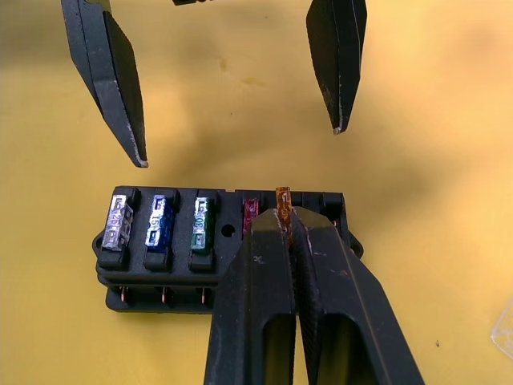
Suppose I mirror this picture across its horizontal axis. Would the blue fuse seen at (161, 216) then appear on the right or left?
left
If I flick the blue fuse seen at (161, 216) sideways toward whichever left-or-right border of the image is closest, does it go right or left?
left
